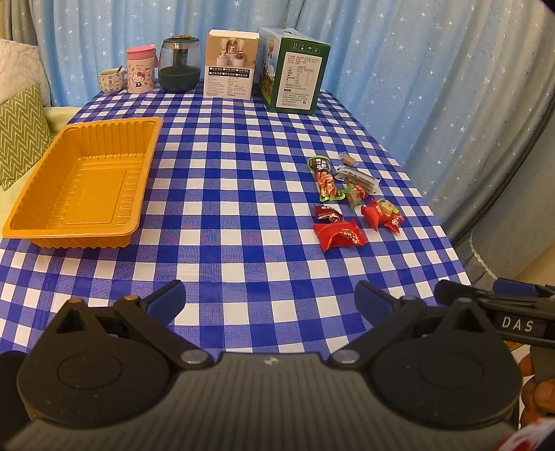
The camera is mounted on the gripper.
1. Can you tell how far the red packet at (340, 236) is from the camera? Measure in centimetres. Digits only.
35.8
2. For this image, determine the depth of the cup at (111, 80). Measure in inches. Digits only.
23.1
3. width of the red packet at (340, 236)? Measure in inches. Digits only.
1.4
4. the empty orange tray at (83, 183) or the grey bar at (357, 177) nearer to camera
empty orange tray
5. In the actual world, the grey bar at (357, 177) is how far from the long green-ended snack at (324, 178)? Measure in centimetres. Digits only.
7.4
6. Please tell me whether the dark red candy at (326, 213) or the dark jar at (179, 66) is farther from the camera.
dark jar
